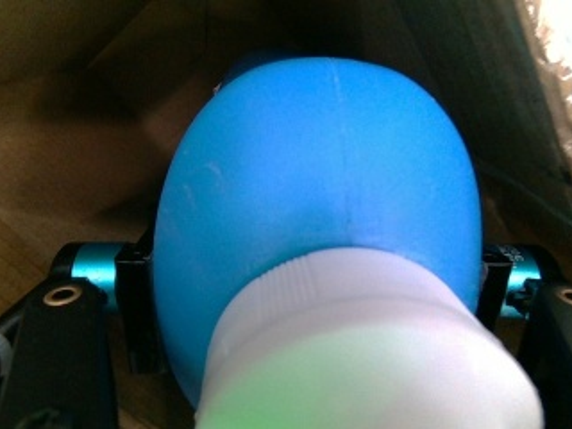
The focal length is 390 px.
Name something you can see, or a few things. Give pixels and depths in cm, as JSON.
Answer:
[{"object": "blue bottle", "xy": [319, 188], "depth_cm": 6.9}]

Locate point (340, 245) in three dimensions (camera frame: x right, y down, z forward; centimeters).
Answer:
(0.9, 0.5, 6.9)

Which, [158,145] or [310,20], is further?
[158,145]

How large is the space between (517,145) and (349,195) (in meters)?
0.039

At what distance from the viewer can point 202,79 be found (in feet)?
0.648

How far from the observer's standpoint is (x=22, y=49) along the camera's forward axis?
98 millimetres

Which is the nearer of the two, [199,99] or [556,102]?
[556,102]

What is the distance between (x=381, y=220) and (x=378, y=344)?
0.085 feet

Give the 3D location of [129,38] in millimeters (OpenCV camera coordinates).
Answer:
(-77, -87, 186)

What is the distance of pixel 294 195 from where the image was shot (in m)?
0.069

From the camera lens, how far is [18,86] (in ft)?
0.376

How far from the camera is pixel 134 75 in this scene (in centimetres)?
19.3

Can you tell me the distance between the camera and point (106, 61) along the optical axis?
188 mm

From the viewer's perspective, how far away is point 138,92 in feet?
0.643

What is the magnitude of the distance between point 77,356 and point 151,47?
0.560 ft

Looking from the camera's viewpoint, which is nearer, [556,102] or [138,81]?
[556,102]

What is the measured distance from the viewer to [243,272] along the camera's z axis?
7.0cm

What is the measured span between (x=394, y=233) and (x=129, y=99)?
0.567ft
